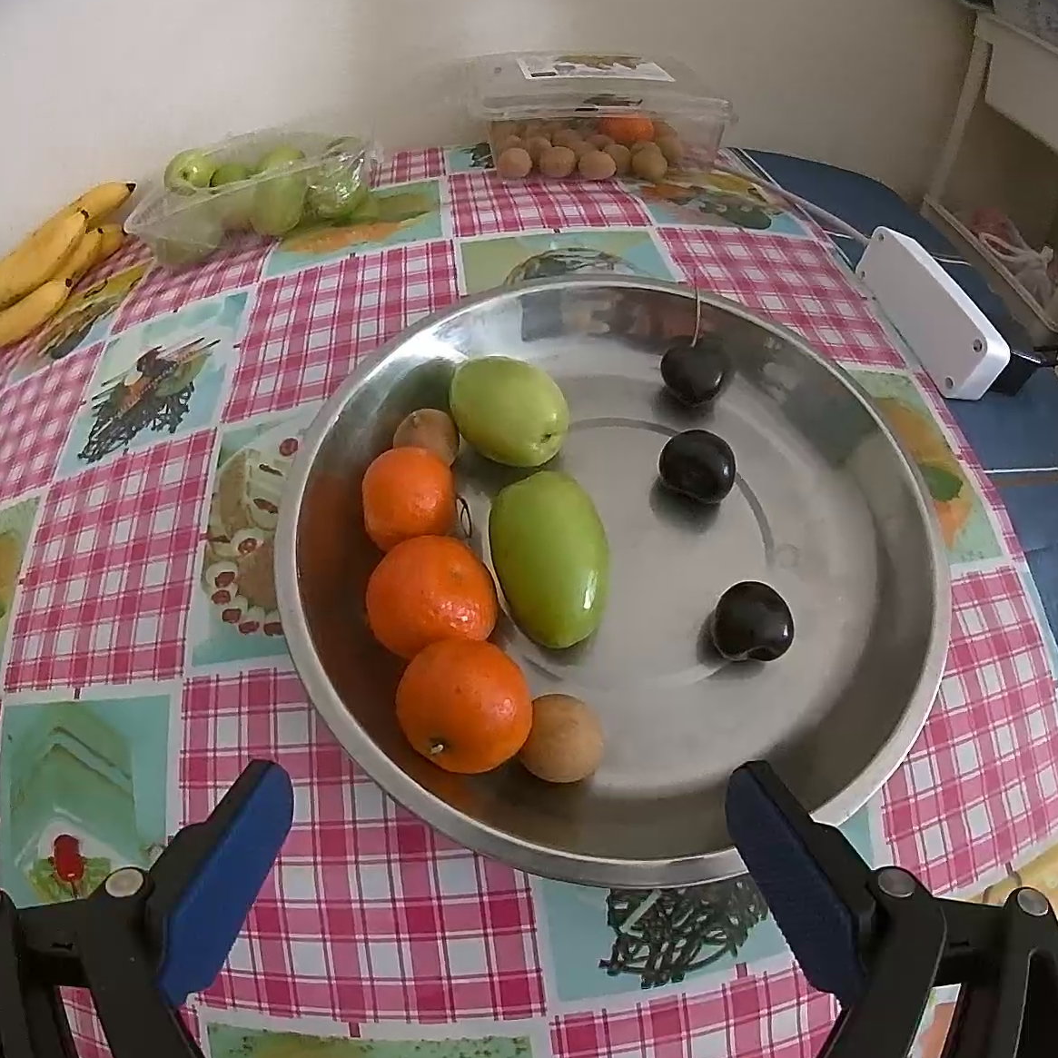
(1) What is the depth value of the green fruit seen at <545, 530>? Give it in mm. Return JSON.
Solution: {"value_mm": 160}
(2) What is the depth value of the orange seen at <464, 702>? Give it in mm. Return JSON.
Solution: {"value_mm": 134}
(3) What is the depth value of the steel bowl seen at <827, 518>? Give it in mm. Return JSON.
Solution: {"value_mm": 189}
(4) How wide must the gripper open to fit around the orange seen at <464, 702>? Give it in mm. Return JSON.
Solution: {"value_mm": 35}
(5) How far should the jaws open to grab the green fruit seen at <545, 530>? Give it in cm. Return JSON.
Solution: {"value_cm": 3.4}
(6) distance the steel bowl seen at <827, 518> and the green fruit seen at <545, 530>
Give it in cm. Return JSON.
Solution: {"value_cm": 11.9}
